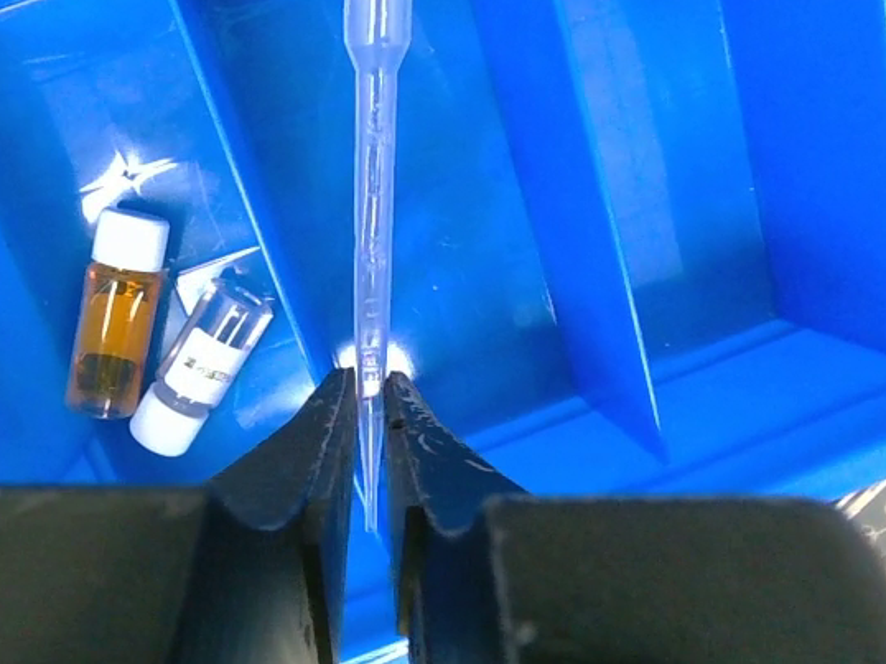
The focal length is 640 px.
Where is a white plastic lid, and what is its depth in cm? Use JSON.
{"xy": [130, 241], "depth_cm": 18.4}
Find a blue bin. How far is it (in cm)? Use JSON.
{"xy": [79, 27], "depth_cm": 18.6}
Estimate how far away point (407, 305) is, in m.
0.217
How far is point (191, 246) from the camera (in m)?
0.203
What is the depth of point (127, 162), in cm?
19.6
